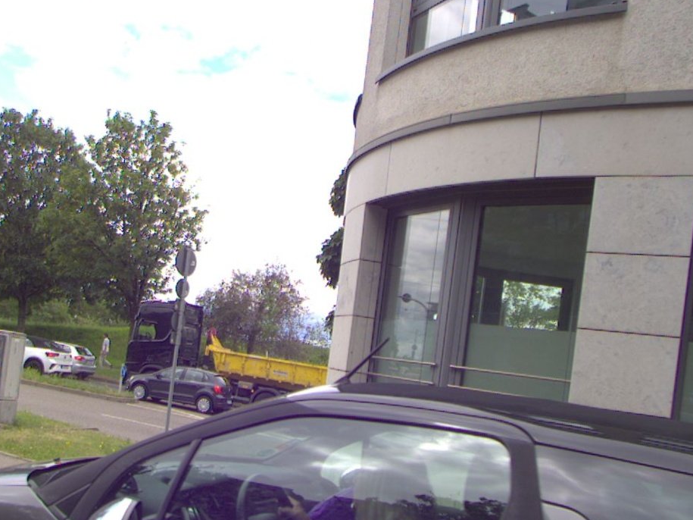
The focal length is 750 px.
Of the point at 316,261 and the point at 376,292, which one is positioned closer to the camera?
the point at 376,292

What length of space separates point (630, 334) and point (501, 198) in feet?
4.74

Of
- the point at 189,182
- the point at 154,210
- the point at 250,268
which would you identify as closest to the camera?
the point at 154,210

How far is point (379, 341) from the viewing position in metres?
6.91

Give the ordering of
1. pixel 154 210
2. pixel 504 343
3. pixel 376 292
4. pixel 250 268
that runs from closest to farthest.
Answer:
pixel 504 343
pixel 376 292
pixel 154 210
pixel 250 268

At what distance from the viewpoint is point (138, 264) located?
106ft

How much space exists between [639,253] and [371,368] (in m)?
2.57

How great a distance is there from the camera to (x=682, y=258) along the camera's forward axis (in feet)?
17.0

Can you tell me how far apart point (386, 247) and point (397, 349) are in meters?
0.90

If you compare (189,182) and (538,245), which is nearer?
(538,245)

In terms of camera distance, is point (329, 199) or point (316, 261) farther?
point (329, 199)

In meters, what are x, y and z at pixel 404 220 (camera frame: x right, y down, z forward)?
(0.52, -0.34, 7.16)

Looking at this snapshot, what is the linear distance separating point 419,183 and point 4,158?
3811 cm

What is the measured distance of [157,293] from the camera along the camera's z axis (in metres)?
34.5

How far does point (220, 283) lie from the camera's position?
39824 millimetres

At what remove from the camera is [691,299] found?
17.3 ft

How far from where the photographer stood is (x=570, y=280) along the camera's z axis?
35.4 feet

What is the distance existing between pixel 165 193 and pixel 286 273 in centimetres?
1024

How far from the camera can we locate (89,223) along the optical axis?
30441 millimetres

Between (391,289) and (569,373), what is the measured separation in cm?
201

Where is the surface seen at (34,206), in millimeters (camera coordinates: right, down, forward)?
(-16552, -2800, 38337)

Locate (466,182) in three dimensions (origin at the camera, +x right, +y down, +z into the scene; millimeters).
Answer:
(883, -552, 5969)

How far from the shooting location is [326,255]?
42.0 ft
